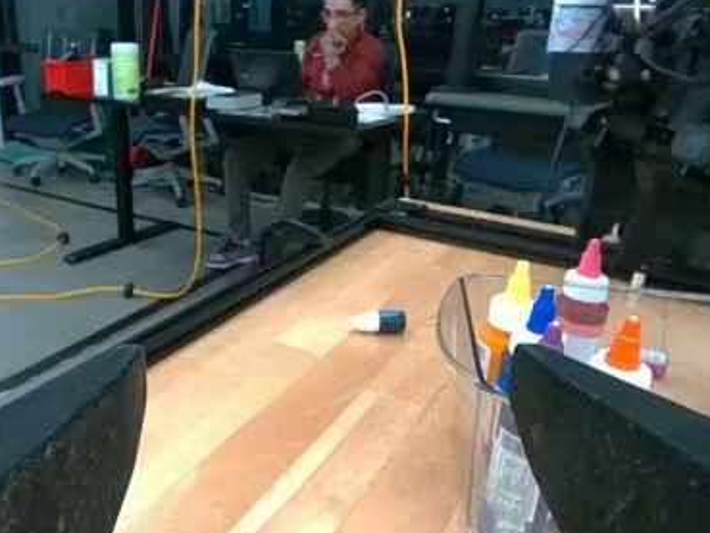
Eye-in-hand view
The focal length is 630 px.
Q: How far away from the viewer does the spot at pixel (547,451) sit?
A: 9.9 centimeters.
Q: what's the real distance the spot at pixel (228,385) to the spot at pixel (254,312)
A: 12.9 centimeters.
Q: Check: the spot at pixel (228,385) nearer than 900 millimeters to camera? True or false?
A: True.
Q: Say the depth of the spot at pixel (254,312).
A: 57.3 centimeters.
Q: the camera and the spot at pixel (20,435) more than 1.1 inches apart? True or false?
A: True.
